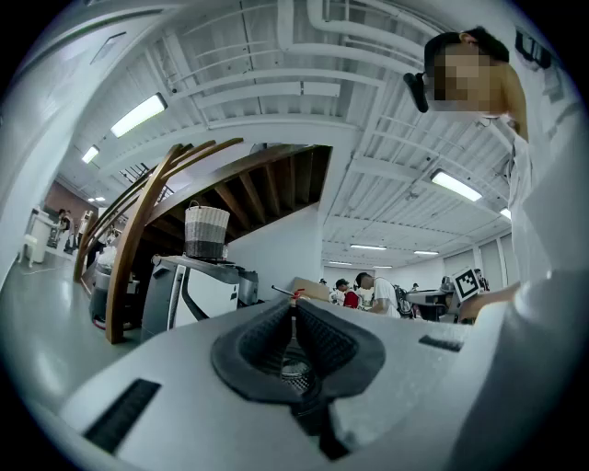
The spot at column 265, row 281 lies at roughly 2.13 m from the camera.
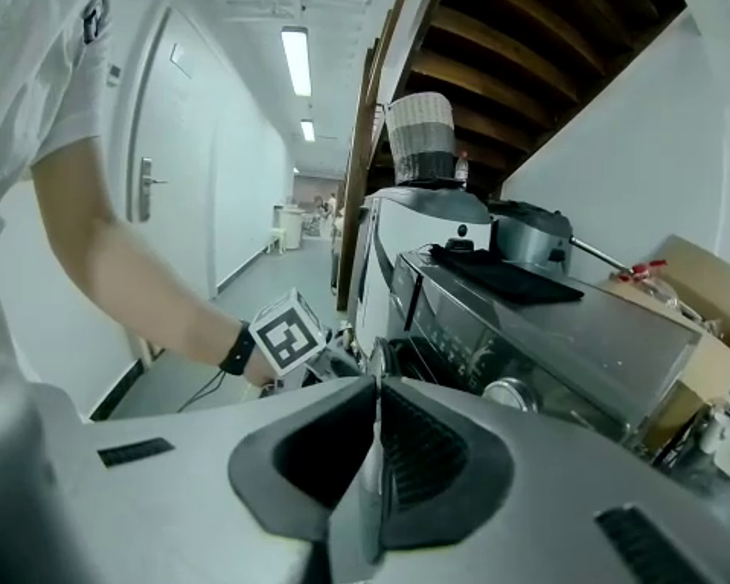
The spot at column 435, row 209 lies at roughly 0.84 m from the camera.
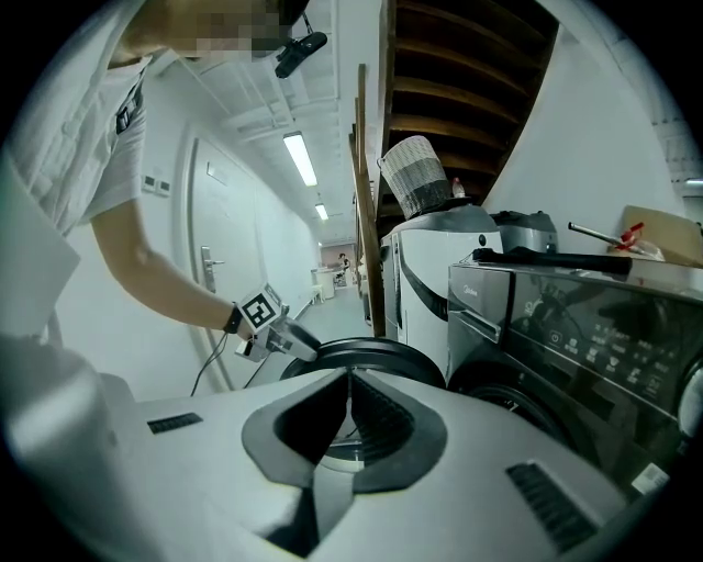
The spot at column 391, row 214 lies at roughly 1.60 m from the camera.
